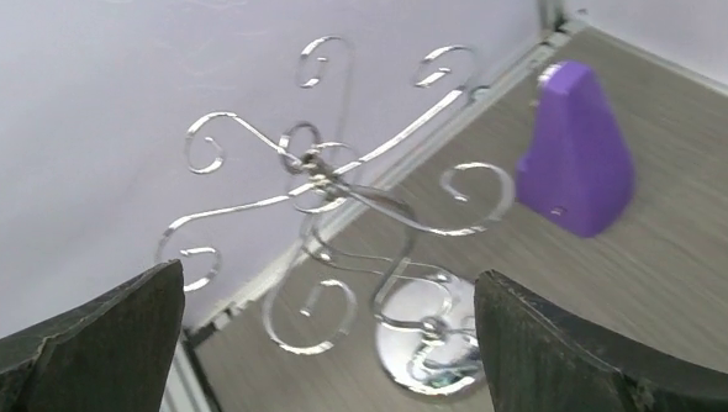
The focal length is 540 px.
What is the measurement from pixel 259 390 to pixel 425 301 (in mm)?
235

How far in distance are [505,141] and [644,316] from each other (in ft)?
0.91

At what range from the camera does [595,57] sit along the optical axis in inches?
29.17

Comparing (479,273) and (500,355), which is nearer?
(500,355)

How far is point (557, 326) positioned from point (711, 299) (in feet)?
1.75

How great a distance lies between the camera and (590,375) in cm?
8.4

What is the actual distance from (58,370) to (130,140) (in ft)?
1.79

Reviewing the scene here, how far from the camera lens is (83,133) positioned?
541 millimetres

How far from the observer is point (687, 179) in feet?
1.99

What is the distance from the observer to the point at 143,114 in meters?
0.57

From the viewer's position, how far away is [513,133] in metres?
0.72

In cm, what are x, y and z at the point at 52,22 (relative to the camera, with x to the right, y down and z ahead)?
(-28.3, -16.6, 46.8)

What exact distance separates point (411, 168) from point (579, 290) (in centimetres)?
27.7

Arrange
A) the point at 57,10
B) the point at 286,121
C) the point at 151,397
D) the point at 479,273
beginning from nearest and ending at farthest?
the point at 151,397 < the point at 57,10 < the point at 479,273 < the point at 286,121

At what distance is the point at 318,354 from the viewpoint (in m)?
0.65

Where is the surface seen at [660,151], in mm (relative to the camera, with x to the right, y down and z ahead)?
(342, -63, 635)

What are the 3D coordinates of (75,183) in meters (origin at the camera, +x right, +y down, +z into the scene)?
(-0.317, -0.025, 0.567)

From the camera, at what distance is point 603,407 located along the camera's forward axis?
79 millimetres

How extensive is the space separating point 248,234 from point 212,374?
0.20m

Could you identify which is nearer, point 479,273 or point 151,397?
point 151,397

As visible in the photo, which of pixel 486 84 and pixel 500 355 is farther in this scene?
pixel 486 84

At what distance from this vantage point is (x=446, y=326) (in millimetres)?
606

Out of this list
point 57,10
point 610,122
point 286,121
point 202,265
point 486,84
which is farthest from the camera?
point 486,84
